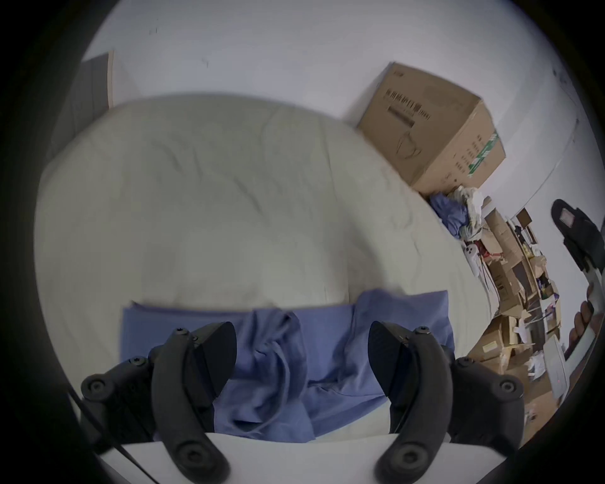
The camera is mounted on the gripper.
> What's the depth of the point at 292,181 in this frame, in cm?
35.4
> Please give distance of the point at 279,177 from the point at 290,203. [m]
0.073
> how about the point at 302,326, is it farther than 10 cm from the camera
Yes
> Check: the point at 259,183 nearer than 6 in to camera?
No
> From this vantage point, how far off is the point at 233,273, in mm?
213
